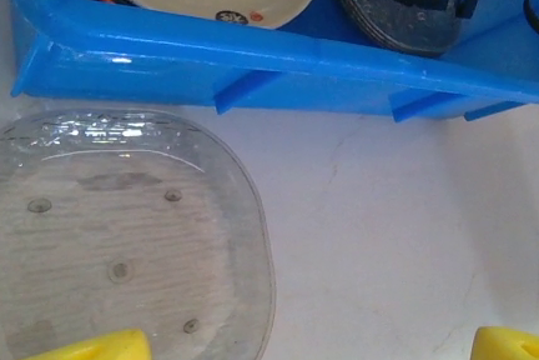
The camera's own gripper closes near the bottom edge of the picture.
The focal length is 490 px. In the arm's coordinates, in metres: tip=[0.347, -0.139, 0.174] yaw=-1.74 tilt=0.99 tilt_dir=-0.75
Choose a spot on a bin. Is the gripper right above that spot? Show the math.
Bin: pixel (277, 65)
Where the gripper would land: (77, 347)
Gap right in the picture ≈ 0.036 m
Gap up in the picture ≈ 0.106 m
Picture right, in the arm's axes = (cos(yaw), sin(yaw)) = (cos(-1.74), sin(-1.74)) = (-0.168, -0.986)
Picture up, in the arm's axes = (-sin(yaw), cos(yaw)) = (0.986, -0.168)
Move = gap right · picture right + gap up · picture up = 0.036 · (-0.168, -0.986) + 0.106 · (0.986, -0.168) = (0.098, -0.053) m
Target = tip + move = (0.347, -0.139) + (0.098, -0.053) = (0.445, -0.192) m
Length of the move = √(0.098² + (-0.053)²) = 0.111 m
Lined up (within 0.02 m)? 0.111 ≥ 0.02, so no
